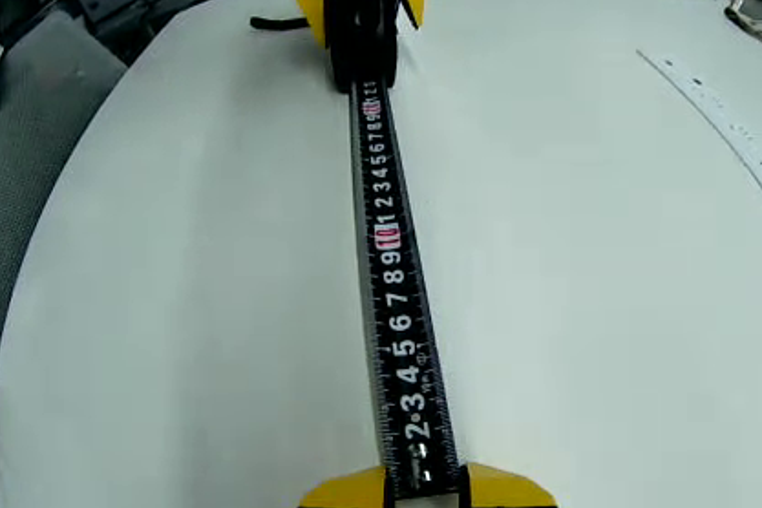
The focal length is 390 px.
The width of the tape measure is 2.3 centimetres.
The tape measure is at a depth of 12.1 centimetres.
